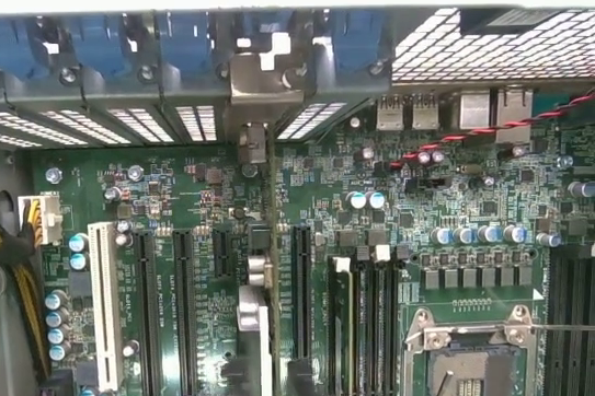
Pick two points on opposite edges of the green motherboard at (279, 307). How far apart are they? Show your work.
Real size ≈ 26.9 cm
Opposite edges: (62, 326), (548, 284)
Size in pixels = √((548 - 62)² + (326 - 284)²) = 488 px
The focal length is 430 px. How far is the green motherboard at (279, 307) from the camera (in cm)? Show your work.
Distance from the camera = focal length · real size / size in pixels = 430 · 26.9 / 488 = 23.7 cm
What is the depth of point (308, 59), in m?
0.115
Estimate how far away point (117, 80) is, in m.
0.113
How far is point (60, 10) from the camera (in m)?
0.072
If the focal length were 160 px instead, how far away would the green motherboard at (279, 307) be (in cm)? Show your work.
Distance from the camera = focal length · real size / size in pixels = 160 · 26.9 / 488 = 8.8 cm
